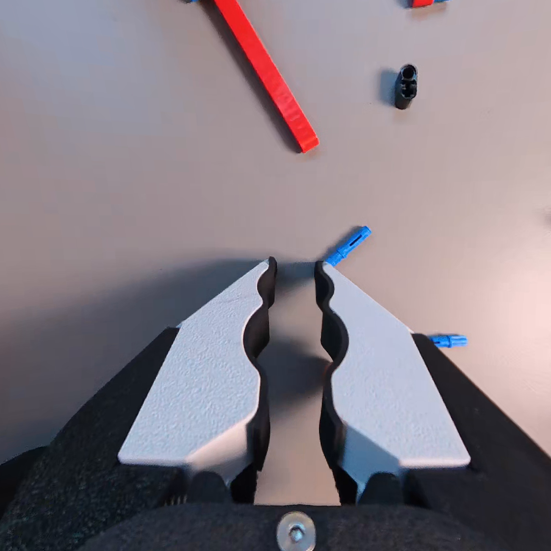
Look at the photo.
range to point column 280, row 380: 156 millimeters.
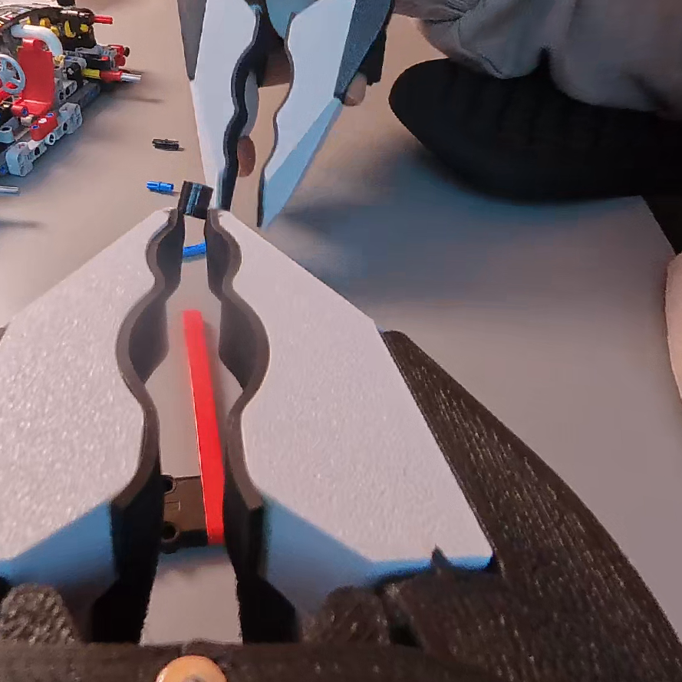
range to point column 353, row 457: 80 millimeters.
